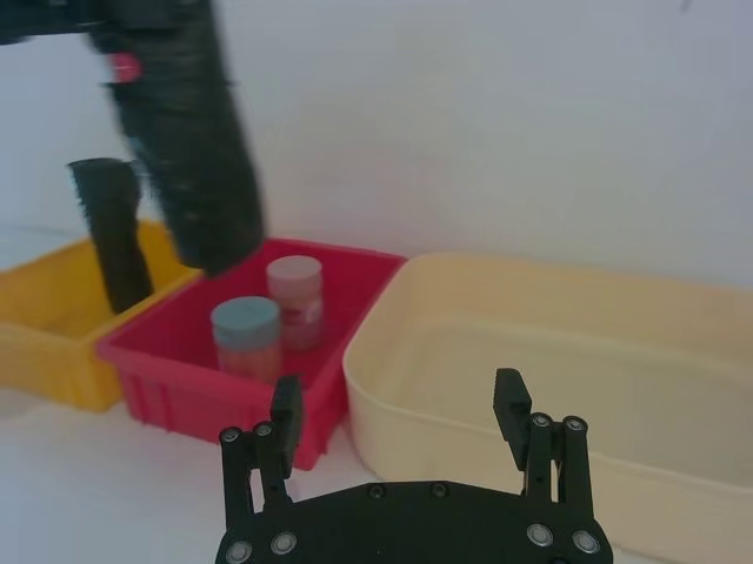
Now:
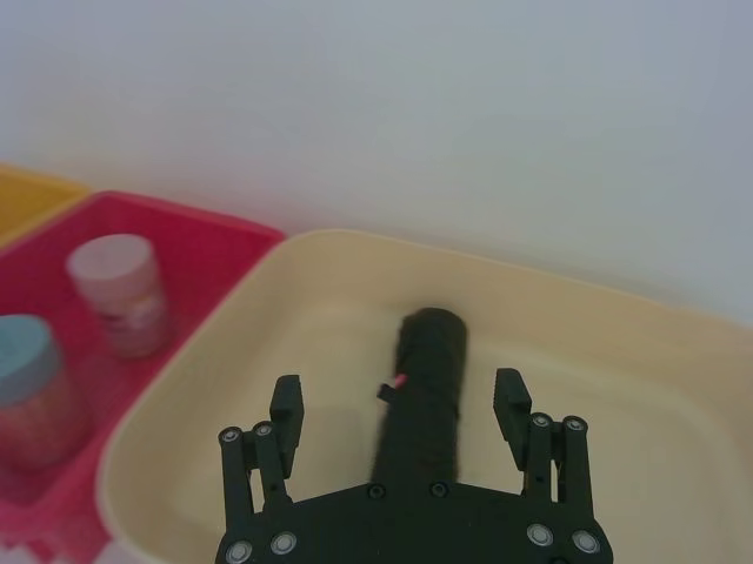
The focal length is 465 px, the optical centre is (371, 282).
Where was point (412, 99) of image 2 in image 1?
[516, 164]
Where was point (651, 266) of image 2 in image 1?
[697, 262]
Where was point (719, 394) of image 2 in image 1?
out of view
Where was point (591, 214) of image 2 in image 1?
[647, 229]
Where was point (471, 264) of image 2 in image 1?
[569, 268]
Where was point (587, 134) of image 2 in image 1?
[638, 175]
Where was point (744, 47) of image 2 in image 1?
[727, 114]
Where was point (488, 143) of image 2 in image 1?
[570, 188]
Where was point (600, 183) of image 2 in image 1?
[651, 206]
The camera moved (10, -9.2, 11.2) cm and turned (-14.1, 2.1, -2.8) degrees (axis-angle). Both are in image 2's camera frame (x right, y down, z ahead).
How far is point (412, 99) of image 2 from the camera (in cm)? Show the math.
Match in image 1: (516, 164)
Lens distortion: small
With the camera's turn undone = (516, 164) rotated by (14.1, -2.1, 2.8) degrees = (520, 41)
Disparity in x = 520 - 412 = 108 px
Pixels from centre = 520 - 371 = 149 px
Depth = (focal length * move right - pixels from centre * move ahead) / disparity = (465 * 10 - 149 * 11.2) / 108 = (4650 - 1668.8) / 108 = 2981.2 / 108 = 27.6 cm
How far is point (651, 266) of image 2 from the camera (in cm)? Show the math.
Match in image 1: (697, 262)
Lens distortion: small
With the camera's turn undone = (697, 262) rotated by (14.1, -2.1, 2.8) degrees = (687, 162)
Disparity in y = 162 - 266 = -104 px
Pixels from centre = 162 - 282 = -120 px
Depth = (focal length * move down - pixels from centre * move ahead) / disparity = (465 * (-9.2) - (-120) * 11.2) / (-104) = (-4278 - (-1344)) / (-104) = -2934 / (-104) = 28.2 cm
